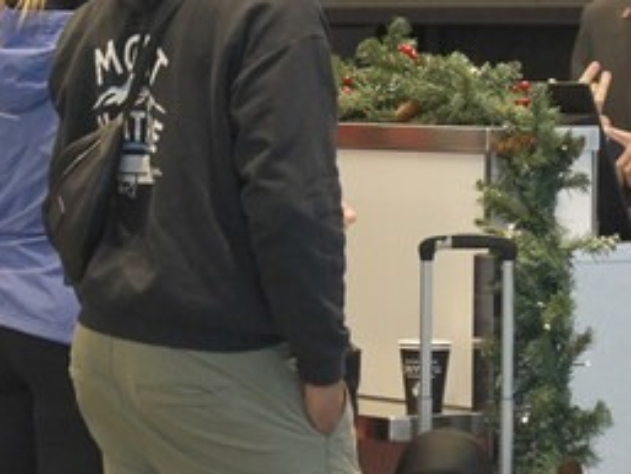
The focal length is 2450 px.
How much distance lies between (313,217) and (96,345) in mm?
337

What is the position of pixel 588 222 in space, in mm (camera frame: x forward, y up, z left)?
(3497, 21, -389)

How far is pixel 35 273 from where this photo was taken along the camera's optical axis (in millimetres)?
3281

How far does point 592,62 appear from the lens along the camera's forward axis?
14.6 feet

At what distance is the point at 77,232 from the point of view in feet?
9.21

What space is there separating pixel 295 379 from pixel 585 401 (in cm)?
88

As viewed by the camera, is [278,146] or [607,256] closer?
[278,146]

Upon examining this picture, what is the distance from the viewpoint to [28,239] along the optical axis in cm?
330

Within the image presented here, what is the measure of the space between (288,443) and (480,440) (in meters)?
0.61

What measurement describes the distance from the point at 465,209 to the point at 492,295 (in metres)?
0.14

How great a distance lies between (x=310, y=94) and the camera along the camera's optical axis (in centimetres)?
266

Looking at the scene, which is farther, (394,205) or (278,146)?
(394,205)

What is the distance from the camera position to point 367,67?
12.1ft

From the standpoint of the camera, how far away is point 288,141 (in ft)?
8.63

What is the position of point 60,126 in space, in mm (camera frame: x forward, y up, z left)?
(2969, 134, 309)

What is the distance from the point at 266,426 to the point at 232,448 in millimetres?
45

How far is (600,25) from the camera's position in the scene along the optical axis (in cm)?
445

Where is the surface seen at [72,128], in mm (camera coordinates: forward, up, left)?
(2924, 129, 290)

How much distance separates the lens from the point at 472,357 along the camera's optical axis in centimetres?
345

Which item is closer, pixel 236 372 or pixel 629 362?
pixel 236 372

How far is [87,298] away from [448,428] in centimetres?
69
